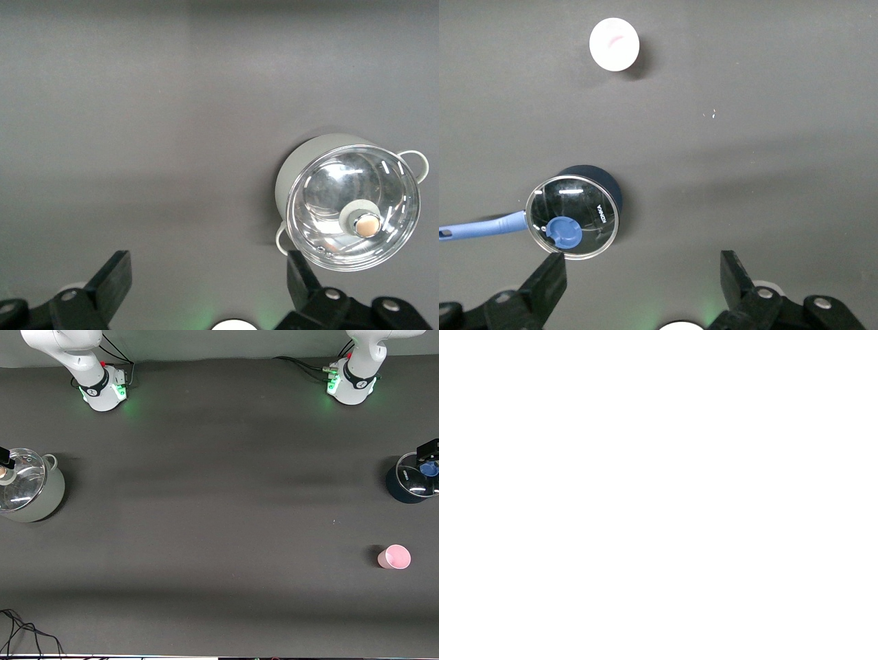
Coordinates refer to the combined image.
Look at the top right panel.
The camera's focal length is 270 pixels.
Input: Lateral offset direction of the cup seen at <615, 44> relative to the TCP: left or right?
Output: left
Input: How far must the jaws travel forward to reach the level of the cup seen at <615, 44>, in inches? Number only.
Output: 10.7
